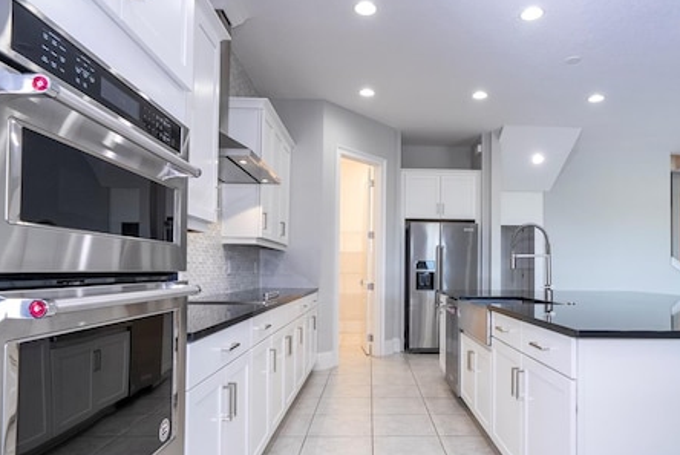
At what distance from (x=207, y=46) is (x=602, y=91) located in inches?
154

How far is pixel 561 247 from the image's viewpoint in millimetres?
6319

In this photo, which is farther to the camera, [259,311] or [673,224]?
[673,224]

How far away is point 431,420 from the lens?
9.54ft

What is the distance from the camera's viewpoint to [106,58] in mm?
945

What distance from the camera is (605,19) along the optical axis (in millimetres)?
3020

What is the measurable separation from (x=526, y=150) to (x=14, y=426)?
19.1 feet

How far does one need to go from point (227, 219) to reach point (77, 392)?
2.71m

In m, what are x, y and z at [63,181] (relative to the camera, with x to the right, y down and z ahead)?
(-0.47, -0.07, 0.79)

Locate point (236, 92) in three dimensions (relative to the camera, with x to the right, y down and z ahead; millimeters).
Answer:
(-860, -1131, 3847)

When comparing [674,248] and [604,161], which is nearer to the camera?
[604,161]

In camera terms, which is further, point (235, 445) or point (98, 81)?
point (235, 445)

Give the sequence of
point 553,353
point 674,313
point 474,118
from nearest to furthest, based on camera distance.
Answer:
point 553,353 < point 674,313 < point 474,118

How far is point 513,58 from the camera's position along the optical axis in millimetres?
3690

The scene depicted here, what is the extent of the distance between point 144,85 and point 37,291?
60cm

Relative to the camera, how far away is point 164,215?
3.69 feet

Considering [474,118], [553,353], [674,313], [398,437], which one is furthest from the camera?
[474,118]

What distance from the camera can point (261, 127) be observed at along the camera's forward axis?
10.8 ft

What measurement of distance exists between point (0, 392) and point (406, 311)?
16.6 feet

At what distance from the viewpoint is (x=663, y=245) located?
20.1ft

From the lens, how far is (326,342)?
15.0ft

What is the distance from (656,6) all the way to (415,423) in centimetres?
326

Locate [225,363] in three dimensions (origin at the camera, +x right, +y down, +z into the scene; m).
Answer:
(-0.43, 0.52, 1.64)
